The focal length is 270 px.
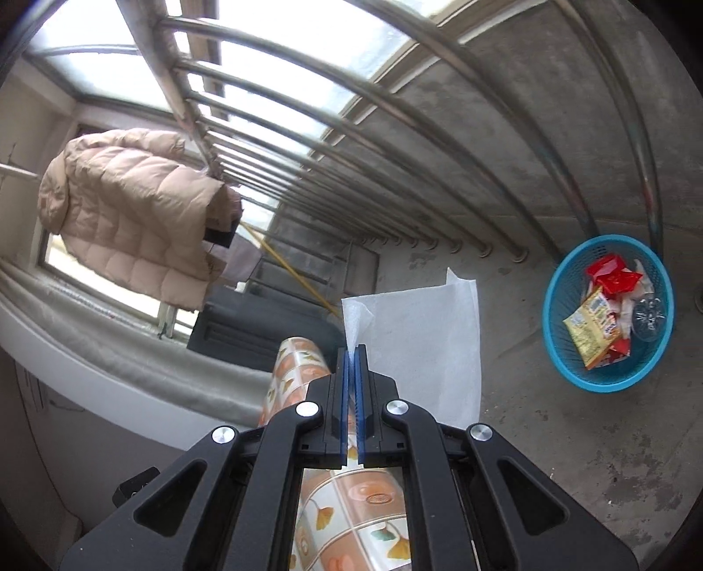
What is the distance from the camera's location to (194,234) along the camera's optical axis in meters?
0.693

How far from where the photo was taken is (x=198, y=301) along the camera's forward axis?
2.980 feet

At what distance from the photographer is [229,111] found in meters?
0.491

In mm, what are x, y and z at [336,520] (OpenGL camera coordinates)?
(-16, -311, -267)

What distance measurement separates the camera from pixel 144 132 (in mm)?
682

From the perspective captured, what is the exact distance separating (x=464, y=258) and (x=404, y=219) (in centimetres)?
28.5

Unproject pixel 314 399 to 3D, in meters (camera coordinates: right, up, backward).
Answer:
(-0.012, -0.038, -0.090)

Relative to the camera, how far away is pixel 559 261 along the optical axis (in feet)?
1.774

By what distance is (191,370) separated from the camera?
1.045 m

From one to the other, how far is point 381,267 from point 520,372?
98.7 cm

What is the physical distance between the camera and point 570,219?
0.546 metres

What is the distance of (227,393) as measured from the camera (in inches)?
42.51

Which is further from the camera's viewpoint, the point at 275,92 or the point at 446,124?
the point at 446,124

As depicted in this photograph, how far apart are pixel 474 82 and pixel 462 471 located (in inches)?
20.51

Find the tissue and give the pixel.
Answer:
(421,343)

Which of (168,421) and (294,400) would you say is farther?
(168,421)

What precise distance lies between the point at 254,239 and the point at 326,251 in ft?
1.767

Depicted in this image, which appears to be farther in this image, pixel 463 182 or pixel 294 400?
pixel 463 182

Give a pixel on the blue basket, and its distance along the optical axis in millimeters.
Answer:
[554,351], 342 millimeters
